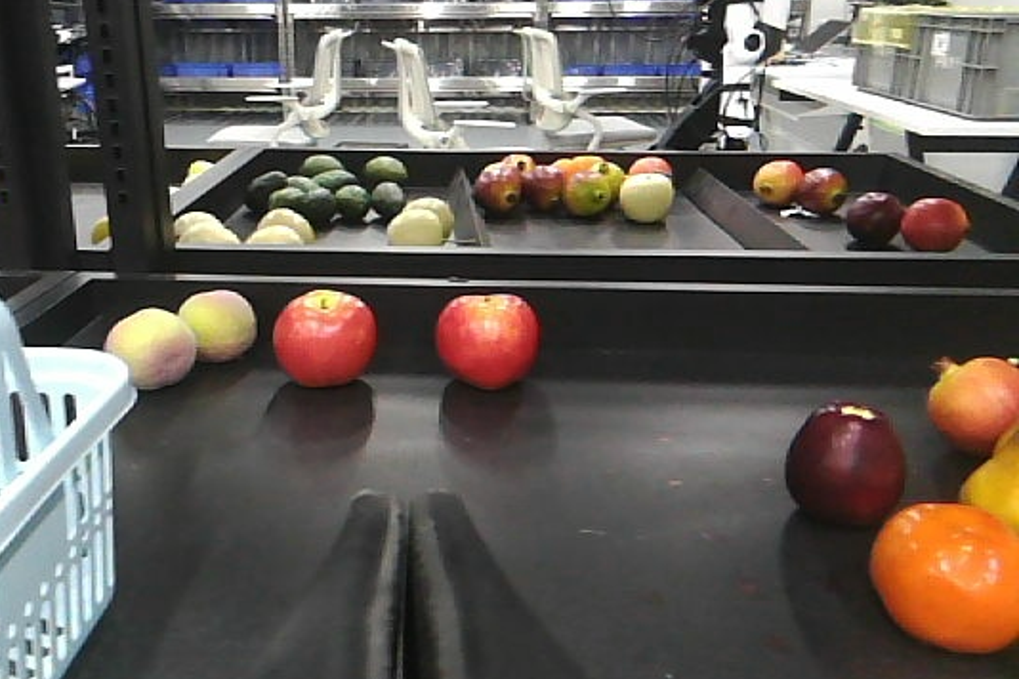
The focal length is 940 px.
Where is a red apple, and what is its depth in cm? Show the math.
Position in the image: (325, 336)
Edges: (273, 338), (376, 338)
Size in the image = 376 − 273 = 103 px
Actual size ≈ 9.6 cm
Distance from the camera = focal length × actual size / size in the image = 940 × 9.6 / 103 = 87.6 cm
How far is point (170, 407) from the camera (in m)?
0.862
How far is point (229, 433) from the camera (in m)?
0.808
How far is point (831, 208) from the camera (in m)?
1.521
